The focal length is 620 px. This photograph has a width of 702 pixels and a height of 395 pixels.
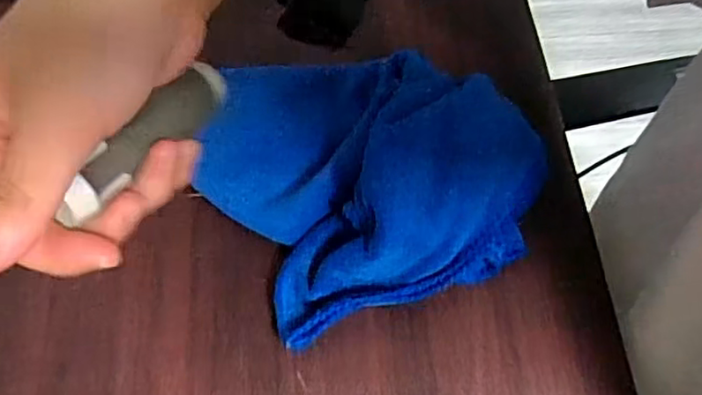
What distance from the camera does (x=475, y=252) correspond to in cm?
32.8

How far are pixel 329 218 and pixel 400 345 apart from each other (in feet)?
0.26

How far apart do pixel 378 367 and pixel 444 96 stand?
0.15 metres

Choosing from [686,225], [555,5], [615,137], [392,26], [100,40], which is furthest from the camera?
[615,137]

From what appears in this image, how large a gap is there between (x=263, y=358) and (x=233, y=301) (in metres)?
0.04

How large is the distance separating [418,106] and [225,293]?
0.493 ft

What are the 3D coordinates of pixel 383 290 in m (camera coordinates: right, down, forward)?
(0.017, 0.049, 0.328)

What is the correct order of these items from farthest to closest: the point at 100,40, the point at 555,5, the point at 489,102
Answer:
the point at 555,5
the point at 489,102
the point at 100,40

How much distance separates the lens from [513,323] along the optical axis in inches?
13.68

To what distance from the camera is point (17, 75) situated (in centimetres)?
18.7

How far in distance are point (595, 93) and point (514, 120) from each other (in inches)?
10.65

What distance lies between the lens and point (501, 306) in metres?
0.35

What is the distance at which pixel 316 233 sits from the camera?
342mm

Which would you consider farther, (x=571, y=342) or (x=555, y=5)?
(x=555, y=5)

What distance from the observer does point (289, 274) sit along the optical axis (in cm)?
34.0

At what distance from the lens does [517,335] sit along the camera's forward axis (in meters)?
0.34

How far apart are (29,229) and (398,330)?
0.675 feet

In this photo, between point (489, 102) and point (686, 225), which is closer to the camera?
point (686, 225)

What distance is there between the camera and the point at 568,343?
0.35 meters

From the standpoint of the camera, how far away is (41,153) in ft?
0.61

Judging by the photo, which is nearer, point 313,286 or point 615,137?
point 313,286

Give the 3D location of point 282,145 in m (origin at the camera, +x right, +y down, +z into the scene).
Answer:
(-0.040, -0.031, 0.364)

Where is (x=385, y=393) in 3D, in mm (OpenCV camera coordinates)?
(18, 104, 325)
